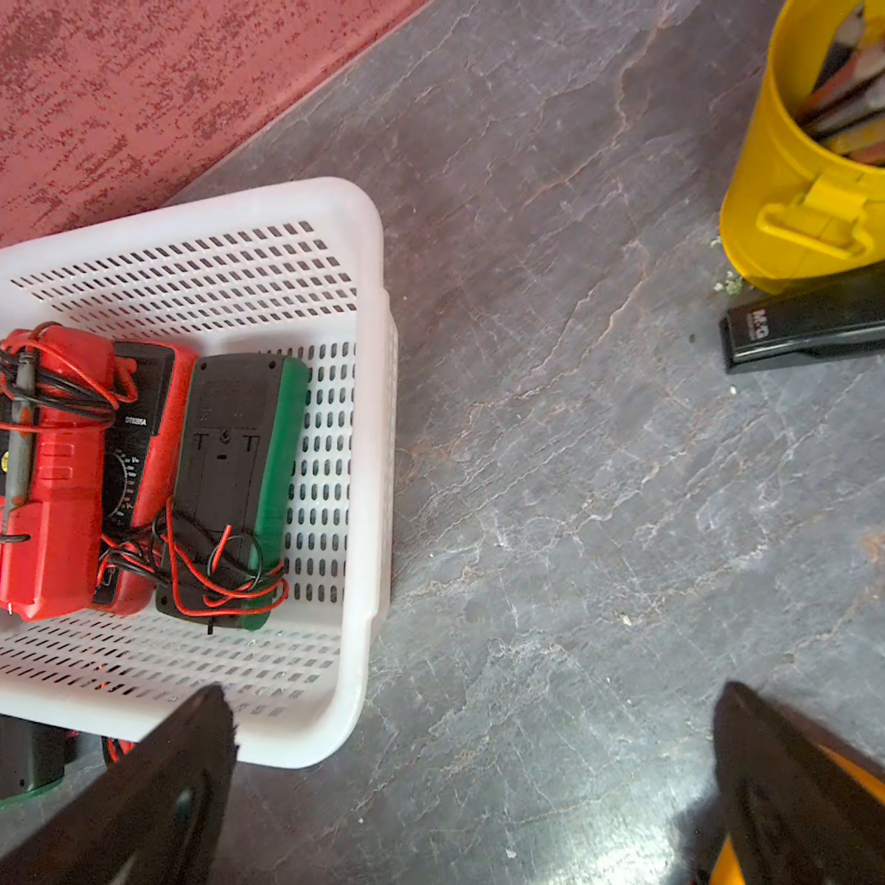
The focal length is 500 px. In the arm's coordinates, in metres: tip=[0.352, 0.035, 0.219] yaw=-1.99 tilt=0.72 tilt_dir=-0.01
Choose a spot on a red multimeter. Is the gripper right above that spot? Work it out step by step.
Red multimeter: at (146, 434)
Spot straight below the gripper: (587, 596)
Error right in the image ≈ -0.302 m
Error up in the image ≈ 0.096 m
Image right, in the arm's axes = (cos(yaw), sin(yaw)) = (cos(-1.99), sin(-1.99)) = (-0.407, -0.913)
Image up, in the arm's axes = (-sin(yaw), cos(yaw)) = (0.913, -0.407)
Move = error right × image right + error up × image up = -0.302 × (-0.407, -0.913) + 0.096 × (0.913, -0.407) = (0.211, 0.237) m
Goal = tip + move = (0.352, 0.035) + (0.211, 0.237) = (0.563, 0.272) m
Length of the move = √(0.211² + 0.237²) = 0.317 m
Lined up (within 0.02 m)? 0.317 ≥ 0.02, so no
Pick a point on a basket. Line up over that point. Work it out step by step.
Basket: at (254, 271)
Spot straight below the gripper: (587, 596)
Error right in the image ≈ -0.193 m
Error up in the image ≈ 0.185 m
Image right, in the arm's axes = (cos(yaw), sin(yaw)) = (cos(-1.99), sin(-1.99)) = (-0.407, -0.913)
Image up, in the arm's axes = (-sin(yaw), cos(yaw)) = (0.913, -0.407)
Move = error right × image right + error up × image up = -0.193 × (-0.407, -0.913) + 0.185 × (0.913, -0.407) = (0.247, 0.101) m
Goal = tip + move = (0.352, 0.035) + (0.247, 0.101) = (0.599, 0.136) m
Length of the move = √(0.247² + 0.101²) = 0.267 m
Lined up before the move (within 0.02 m)? 0.267 ≥ 0.02, so no
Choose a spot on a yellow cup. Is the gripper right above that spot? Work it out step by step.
Yellow cup: at (815, 216)
Spot straight below the gripper: (587, 596)
Error right in the image ≈ 0.106 m
Error up in the image ≈ 0.153 m
Image right, in the arm's axes = (cos(yaw), sin(yaw)) = (cos(-1.99), sin(-1.99)) = (-0.407, -0.913)
Image up, in the arm's axes = (-sin(yaw), cos(yaw)) = (0.913, -0.407)
Move = error right × image right + error up × image up = 0.106 × (-0.407, -0.913) + 0.153 × (0.913, -0.407) = (0.097, -0.159) m
Goal = tip + move = (0.352, 0.035) + (0.097, -0.159) = (0.449, -0.124) m
Length of the move = √(0.097² + (-0.159)²) = 0.186 m
Lined up (within 0.02 m)? 0.186 ≥ 0.02, so no
